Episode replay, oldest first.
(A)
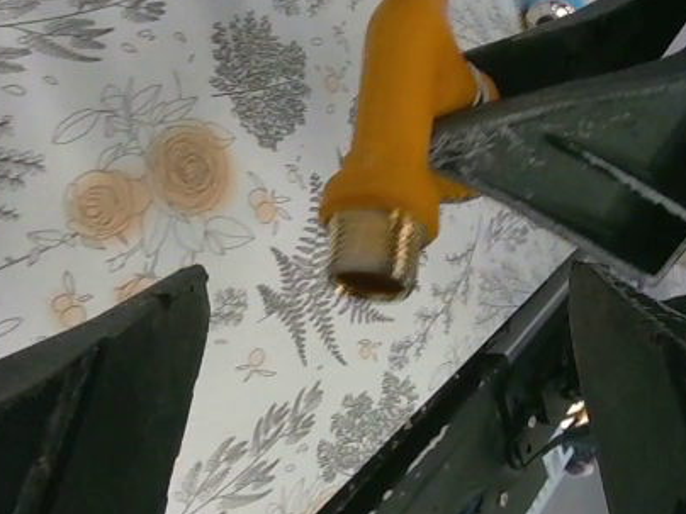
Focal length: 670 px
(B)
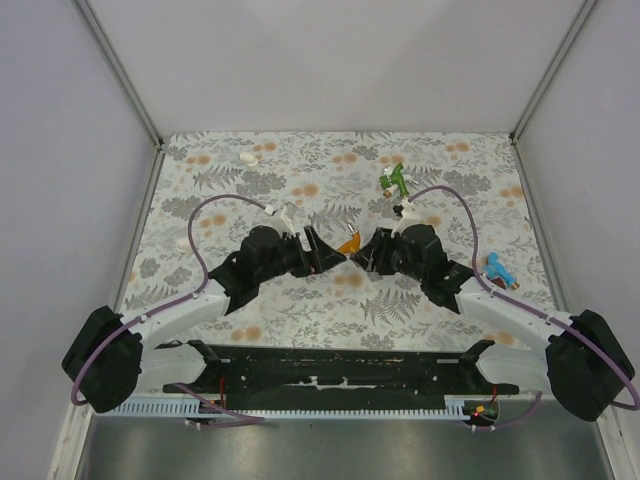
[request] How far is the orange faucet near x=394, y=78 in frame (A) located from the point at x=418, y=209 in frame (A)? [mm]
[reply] 36 mm
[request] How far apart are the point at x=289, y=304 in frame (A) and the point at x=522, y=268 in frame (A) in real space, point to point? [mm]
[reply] 225 mm
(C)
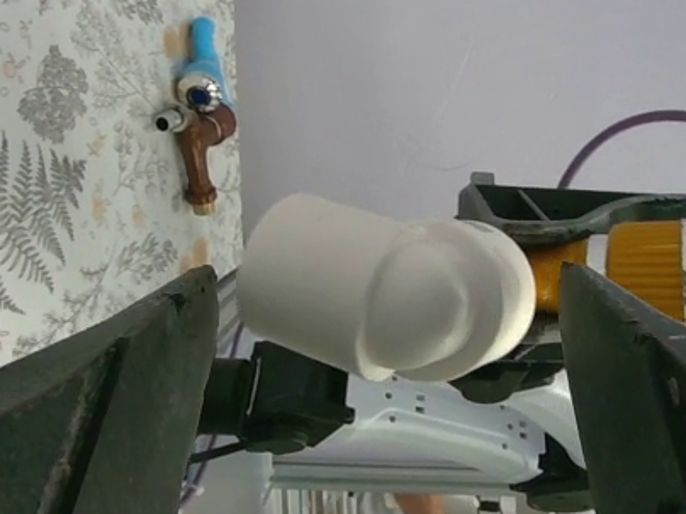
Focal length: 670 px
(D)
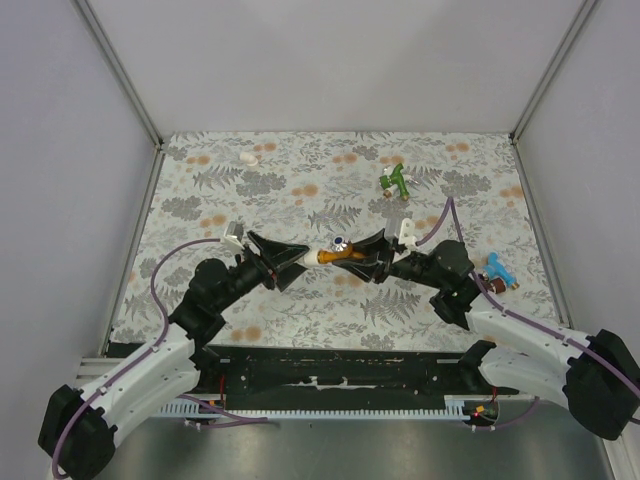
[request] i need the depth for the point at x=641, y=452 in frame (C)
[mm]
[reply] 99 mm
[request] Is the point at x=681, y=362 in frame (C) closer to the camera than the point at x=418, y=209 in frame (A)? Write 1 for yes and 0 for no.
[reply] 1
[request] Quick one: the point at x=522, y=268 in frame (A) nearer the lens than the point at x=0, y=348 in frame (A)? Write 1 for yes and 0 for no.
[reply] 0
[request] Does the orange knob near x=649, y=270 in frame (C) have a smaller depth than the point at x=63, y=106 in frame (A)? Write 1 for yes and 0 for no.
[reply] 1
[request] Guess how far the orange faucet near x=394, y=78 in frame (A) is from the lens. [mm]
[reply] 155 mm
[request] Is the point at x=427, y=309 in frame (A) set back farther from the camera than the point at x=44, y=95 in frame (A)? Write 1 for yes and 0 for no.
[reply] 1
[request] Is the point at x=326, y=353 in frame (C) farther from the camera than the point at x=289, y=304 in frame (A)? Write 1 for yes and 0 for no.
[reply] 0
